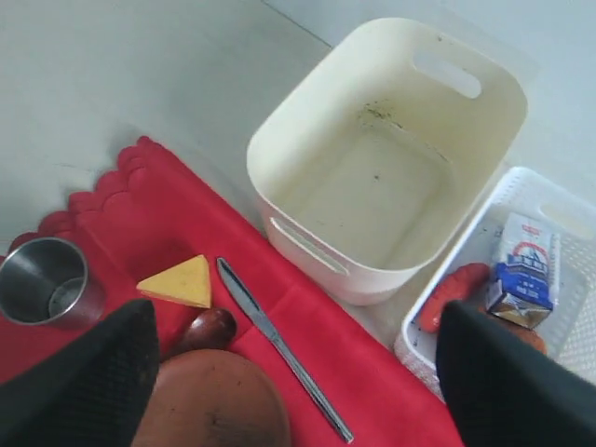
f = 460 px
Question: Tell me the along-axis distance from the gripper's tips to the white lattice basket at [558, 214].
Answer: 12.4 inches more.

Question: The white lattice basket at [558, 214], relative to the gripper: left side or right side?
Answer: Right, that's it.

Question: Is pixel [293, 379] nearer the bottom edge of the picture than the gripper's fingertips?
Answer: Yes.

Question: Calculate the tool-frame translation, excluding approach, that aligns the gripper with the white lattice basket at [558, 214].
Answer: The gripper should go 10.2 inches to the right and 3.7 inches down.

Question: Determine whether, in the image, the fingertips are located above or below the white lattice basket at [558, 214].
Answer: The fingertips appear below the white lattice basket at [558, 214] in the image.

